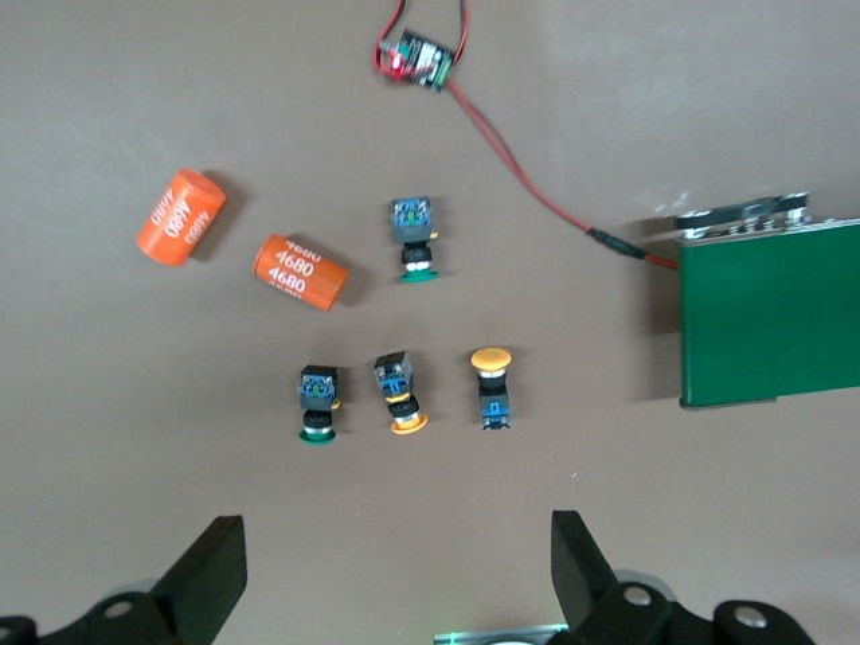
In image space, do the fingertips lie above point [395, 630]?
Yes.
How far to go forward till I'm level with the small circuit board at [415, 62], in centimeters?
The fingertips would come level with the small circuit board at [415, 62] after a forward move of 31.5 cm.
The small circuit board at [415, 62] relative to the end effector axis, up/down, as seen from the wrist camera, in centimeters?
In the wrist view, the vertical jog that puts the tool tip in line with the small circuit board at [415, 62] is 26.9 cm up.
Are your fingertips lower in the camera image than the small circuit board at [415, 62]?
Yes.
